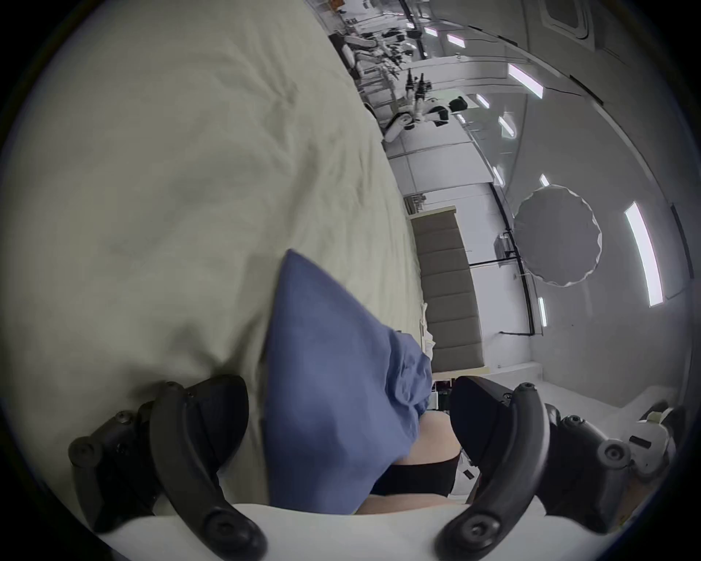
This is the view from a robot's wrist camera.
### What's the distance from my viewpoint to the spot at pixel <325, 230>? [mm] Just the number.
187

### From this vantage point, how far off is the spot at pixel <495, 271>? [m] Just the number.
6.283

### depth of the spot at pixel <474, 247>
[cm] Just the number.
656.4

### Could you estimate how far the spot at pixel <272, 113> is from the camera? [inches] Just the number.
4.8

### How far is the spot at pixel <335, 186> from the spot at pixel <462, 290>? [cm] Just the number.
123.5

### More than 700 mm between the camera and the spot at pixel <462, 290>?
yes

